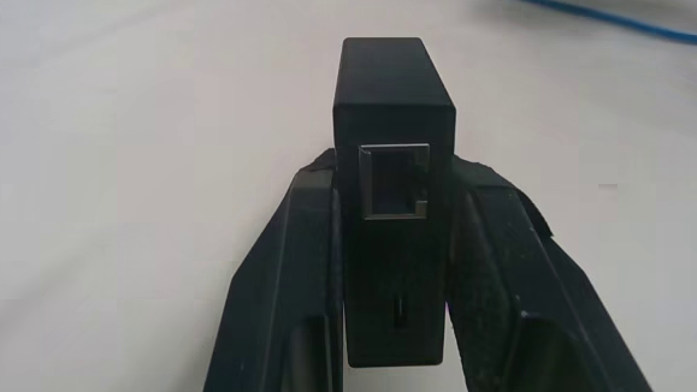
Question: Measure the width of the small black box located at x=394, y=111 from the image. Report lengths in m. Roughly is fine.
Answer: The small black box located at x=394, y=111 is roughly 0.02 m across.

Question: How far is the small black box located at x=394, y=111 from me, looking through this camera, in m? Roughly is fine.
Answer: In this image, the depth of the small black box located at x=394, y=111 is roughly 0.08 m.

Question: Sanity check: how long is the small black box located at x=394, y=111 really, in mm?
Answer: Measured along its longest side, the small black box located at x=394, y=111 is about 69 mm.

